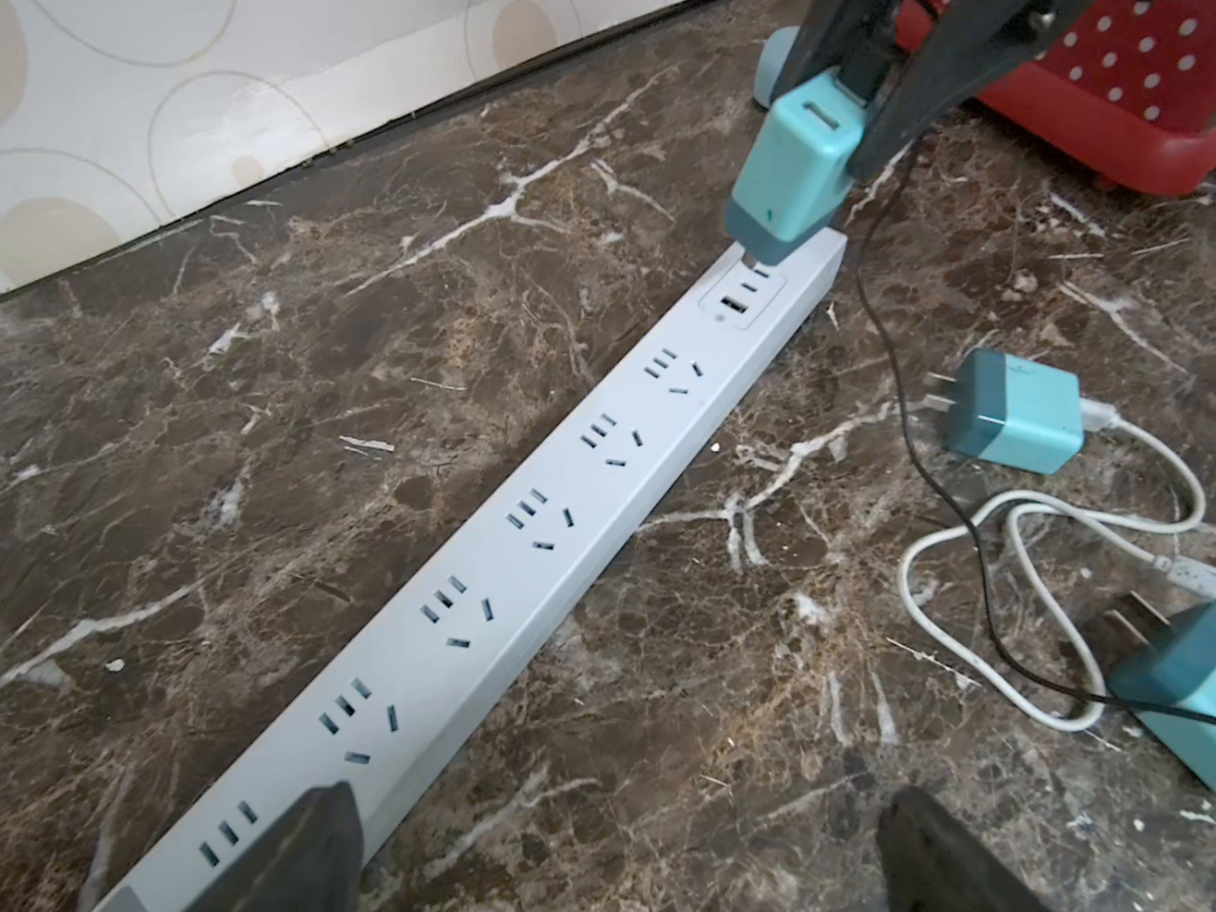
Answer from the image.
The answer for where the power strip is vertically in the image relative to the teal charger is down.
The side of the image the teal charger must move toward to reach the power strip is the left.
